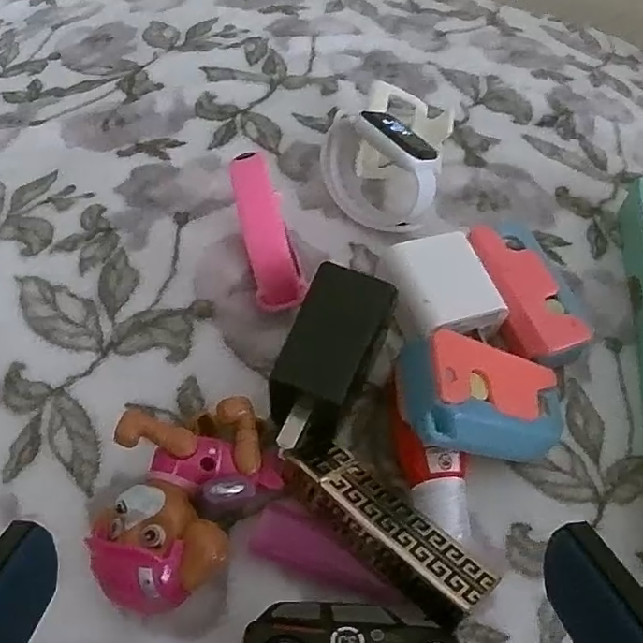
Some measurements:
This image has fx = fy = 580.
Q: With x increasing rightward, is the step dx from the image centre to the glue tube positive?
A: yes
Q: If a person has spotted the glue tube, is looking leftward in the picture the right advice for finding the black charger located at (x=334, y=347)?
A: yes
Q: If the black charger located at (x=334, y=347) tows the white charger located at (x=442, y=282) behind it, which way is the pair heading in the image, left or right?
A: left
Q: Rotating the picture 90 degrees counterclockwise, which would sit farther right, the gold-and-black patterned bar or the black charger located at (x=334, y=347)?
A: the gold-and-black patterned bar
